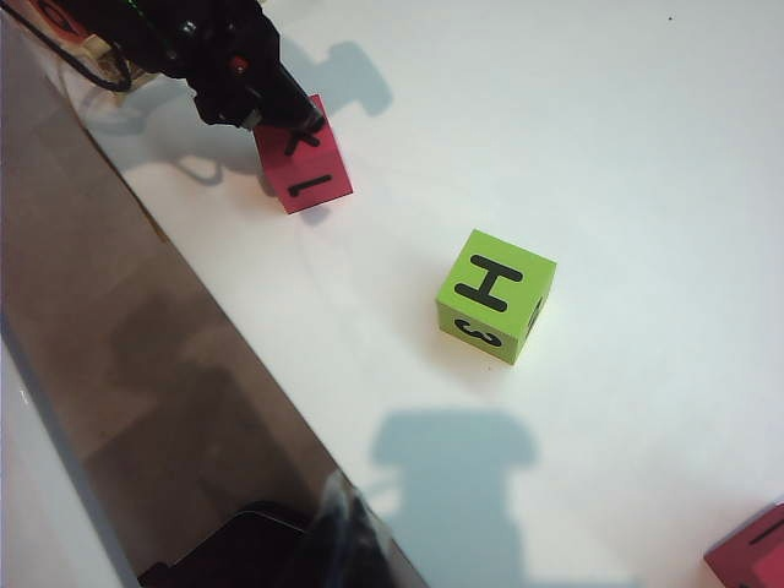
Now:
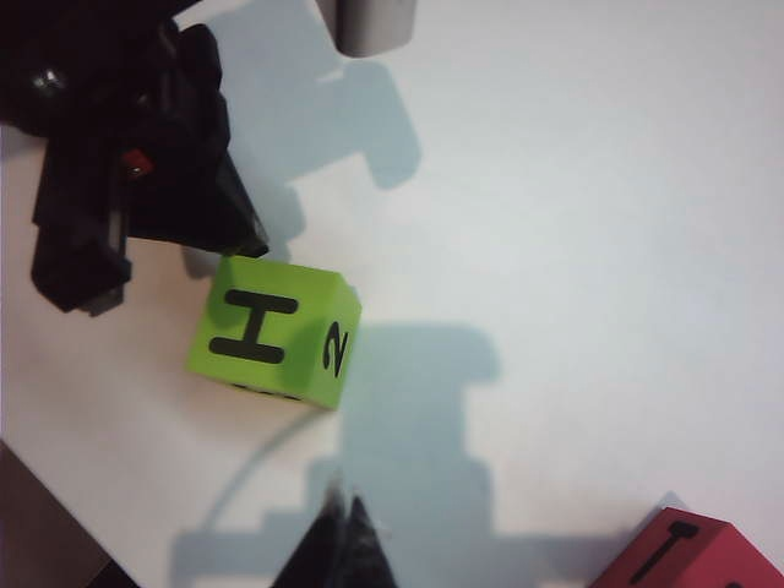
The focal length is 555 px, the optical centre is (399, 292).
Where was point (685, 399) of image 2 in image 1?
out of view
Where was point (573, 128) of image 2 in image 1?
[729, 197]
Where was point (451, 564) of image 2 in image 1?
[596, 514]
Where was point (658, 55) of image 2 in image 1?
out of view
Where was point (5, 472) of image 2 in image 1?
[136, 437]
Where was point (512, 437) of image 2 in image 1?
[655, 429]
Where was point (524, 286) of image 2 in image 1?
[676, 314]
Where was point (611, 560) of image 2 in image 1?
[730, 537]
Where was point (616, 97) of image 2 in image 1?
[768, 178]
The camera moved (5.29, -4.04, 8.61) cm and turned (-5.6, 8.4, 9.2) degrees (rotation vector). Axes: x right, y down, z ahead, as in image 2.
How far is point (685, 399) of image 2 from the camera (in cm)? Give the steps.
Same point in image 1: out of view, so can't triangulate
Depth: about 25.1 cm
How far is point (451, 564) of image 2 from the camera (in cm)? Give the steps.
Same point in image 1: (596, 514)
Lens distortion: small
Corrected for the turn = (596, 514) rotated by (5.6, -8.4, -9.2) degrees = (530, 420)
Disparity in y = 420 - 564 = -144 px
Pixels from centre = 420 - 292 = 128 px
Depth = (focal length * move down - pixels from centre * move ahead) / disparity = (555 * (-4.04) - 128 * 8.61) / (-144) = (-2242.2 - 1102.08) / (-144) = -3344.28 / (-144) = 23.2 cm
